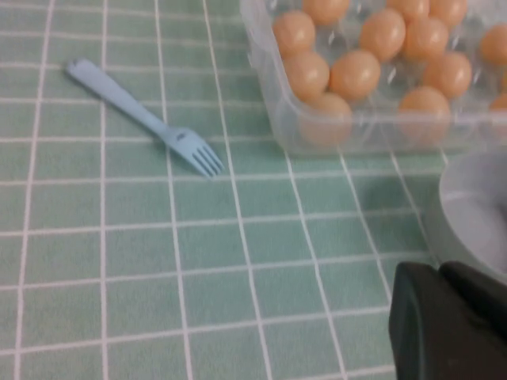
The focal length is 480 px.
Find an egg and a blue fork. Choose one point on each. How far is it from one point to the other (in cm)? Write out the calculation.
Egg: pixel (383, 32), depth: about 43.5 cm
Blue fork: pixel (182, 140), depth: about 35.1 cm
Difference across the image: about 19.8 cm
Depth difference = 43.5 - 35.1 = 8.4 cm
Distance = sqrt(difference across the image^2 + depth difference^2) = sqrt(19.8^2 + 8.4^2) = 21.5 cm
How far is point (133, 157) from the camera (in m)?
0.35
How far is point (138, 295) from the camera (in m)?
0.30
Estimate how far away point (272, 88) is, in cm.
36.2
